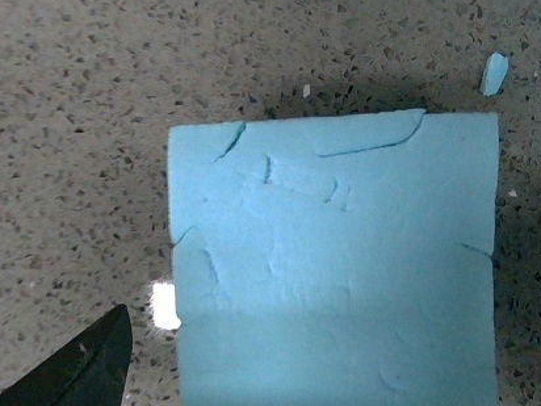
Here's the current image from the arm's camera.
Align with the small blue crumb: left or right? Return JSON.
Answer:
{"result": "right"}
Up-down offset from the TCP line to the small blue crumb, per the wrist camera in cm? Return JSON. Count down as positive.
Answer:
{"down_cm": -3.2}
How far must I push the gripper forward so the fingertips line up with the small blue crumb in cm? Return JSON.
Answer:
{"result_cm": 5.6}
